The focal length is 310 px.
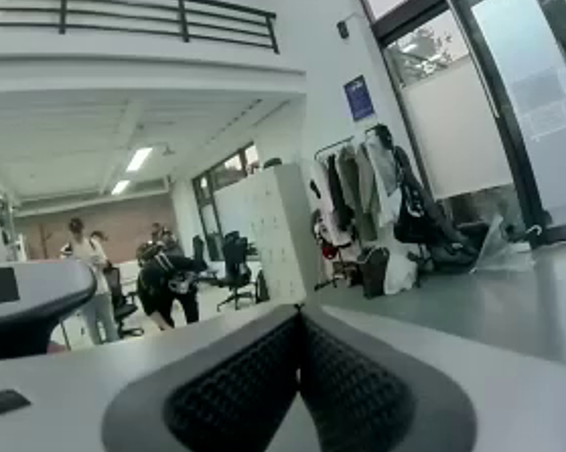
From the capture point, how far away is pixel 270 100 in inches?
149.75

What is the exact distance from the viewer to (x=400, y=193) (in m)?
2.878

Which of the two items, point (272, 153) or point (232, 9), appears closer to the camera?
point (232, 9)

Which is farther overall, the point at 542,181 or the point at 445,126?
the point at 445,126

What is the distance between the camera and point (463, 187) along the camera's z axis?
298.5 cm

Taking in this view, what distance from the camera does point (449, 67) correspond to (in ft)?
8.747

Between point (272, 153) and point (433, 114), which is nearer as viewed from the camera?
point (433, 114)

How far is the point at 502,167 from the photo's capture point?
102.74 inches

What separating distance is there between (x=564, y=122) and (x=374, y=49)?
2150mm

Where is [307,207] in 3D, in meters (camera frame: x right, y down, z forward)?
(0.333, -0.243, 4.207)

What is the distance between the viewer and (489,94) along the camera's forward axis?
7.870 feet

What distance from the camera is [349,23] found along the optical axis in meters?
3.002

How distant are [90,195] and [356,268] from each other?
17.046ft

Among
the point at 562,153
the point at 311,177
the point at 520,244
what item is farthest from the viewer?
the point at 311,177

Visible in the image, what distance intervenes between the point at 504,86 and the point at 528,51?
0.405 meters

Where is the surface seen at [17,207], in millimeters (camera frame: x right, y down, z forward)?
(-5441, -108, 5281)

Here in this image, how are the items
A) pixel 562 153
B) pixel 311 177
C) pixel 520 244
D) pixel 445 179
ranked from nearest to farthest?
pixel 562 153
pixel 520 244
pixel 445 179
pixel 311 177

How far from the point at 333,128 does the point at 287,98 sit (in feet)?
2.722

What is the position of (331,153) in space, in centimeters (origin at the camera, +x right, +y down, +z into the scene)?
(57.3, -84.4, 348.9)

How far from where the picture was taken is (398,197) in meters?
2.875

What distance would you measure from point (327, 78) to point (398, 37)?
3.261ft

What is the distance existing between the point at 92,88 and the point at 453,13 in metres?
3.585

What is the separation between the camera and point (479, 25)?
7.392ft
